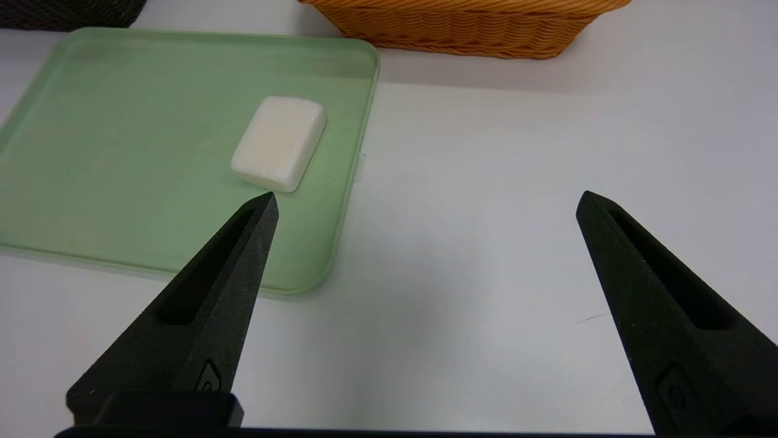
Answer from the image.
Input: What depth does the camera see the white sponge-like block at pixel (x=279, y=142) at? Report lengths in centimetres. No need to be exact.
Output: 34 cm.
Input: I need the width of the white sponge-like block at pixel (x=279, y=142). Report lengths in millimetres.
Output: 62 mm.
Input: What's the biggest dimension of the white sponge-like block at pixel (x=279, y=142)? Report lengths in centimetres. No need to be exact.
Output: 9 cm.
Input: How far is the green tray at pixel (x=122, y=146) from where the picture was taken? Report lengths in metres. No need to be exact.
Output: 0.39 m.
